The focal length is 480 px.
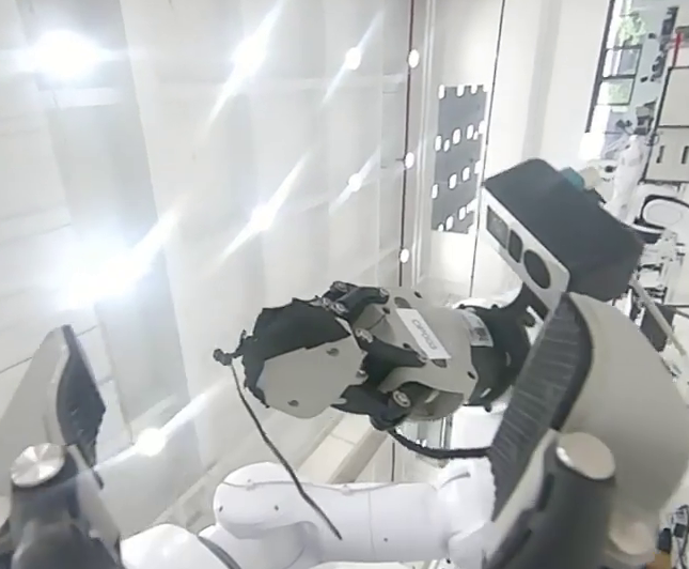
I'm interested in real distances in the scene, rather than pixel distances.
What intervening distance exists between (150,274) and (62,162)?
1.394 m

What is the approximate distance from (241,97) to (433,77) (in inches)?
169.65

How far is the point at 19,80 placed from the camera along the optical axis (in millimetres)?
3791

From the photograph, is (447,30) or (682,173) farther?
(447,30)

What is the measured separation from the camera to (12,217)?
12.656 feet

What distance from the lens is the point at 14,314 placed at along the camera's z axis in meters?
3.951

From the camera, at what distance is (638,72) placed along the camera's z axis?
7153mm

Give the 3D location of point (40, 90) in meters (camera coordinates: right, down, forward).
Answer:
(-2.704, -1.707, 4.010)

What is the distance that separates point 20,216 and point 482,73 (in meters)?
7.326

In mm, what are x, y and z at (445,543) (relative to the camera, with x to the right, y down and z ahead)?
(121, 318, 586)

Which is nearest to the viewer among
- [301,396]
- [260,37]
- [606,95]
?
[301,396]

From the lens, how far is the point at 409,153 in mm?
8693

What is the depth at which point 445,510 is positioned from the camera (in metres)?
0.591

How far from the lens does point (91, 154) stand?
4406mm

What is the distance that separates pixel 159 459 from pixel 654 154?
17.845 feet

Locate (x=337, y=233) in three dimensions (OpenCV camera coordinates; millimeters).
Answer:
(-158, -753, 7329)

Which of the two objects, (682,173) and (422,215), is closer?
(682,173)

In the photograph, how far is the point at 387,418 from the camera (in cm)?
24.4

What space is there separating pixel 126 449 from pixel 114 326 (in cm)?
141.3

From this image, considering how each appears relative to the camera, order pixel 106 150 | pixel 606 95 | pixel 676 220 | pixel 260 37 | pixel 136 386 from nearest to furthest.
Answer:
pixel 676 220 → pixel 106 150 → pixel 136 386 → pixel 260 37 → pixel 606 95

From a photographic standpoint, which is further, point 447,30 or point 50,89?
point 447,30

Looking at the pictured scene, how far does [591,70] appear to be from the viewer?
24.475 feet

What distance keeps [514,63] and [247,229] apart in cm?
524.0
